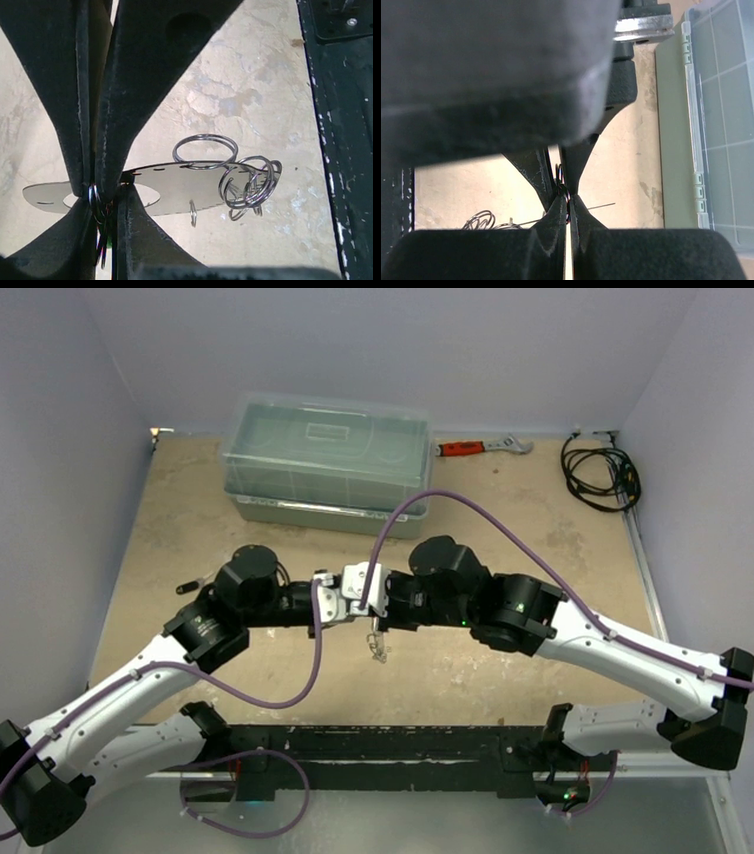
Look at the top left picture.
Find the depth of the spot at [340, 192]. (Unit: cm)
It's about 36 cm away.
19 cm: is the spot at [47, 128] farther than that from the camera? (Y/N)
Y.
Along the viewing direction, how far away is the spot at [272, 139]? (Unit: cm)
That's 39 cm.
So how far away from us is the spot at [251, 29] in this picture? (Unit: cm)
Somewhere near 45 cm.
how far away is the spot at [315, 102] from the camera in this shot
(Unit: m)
The camera is 0.40 m from the spot at [315, 102].
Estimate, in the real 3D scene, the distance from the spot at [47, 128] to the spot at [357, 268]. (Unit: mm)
362 mm
